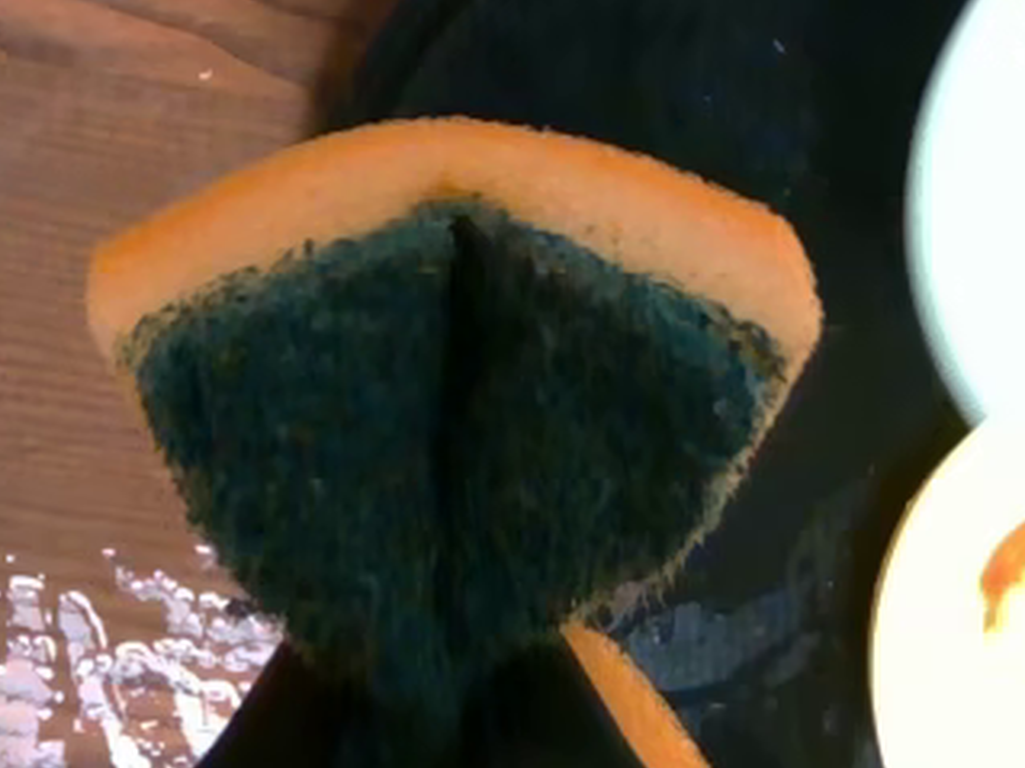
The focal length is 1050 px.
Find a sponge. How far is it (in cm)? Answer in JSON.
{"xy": [457, 332], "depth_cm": 7.0}
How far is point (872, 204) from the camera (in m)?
0.325
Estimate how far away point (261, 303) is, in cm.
6.6
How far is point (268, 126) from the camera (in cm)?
29.3
